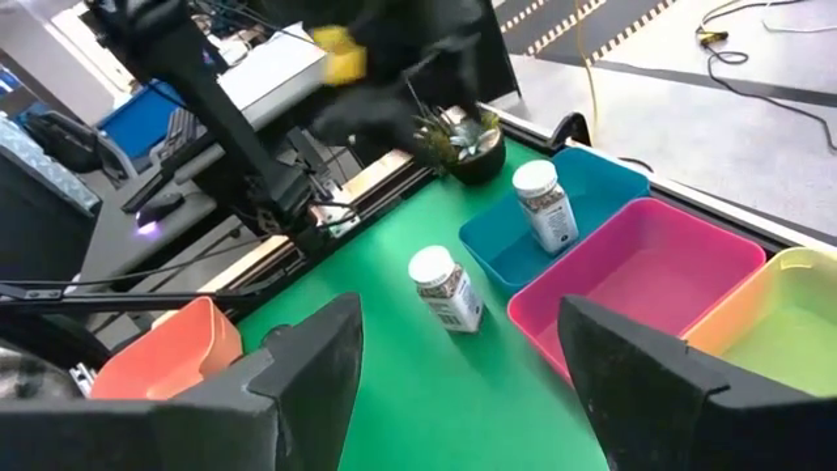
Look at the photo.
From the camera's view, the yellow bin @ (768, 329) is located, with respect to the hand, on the right.
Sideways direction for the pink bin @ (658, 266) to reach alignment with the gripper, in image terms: left.
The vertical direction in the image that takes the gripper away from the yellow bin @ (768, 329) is up.
